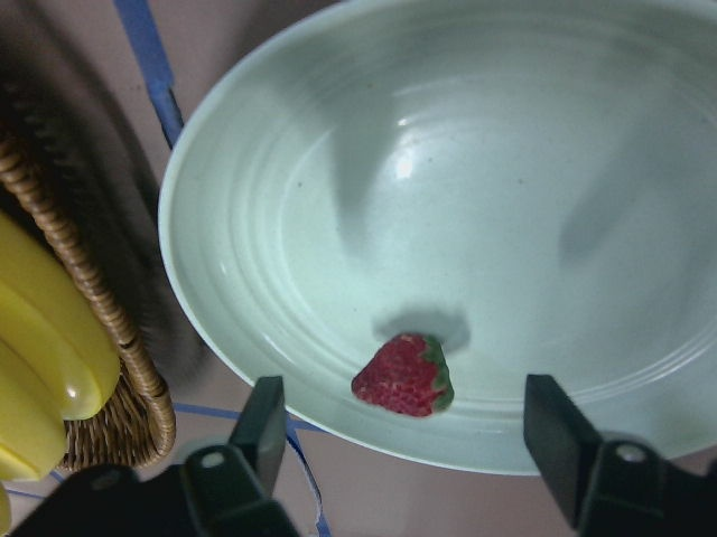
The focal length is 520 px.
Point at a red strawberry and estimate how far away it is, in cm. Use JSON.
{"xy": [407, 380], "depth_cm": 18.9}
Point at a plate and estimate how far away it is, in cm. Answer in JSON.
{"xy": [484, 173], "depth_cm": 14.2}
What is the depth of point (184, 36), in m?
0.137
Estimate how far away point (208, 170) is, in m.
0.143
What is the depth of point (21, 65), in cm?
15.3
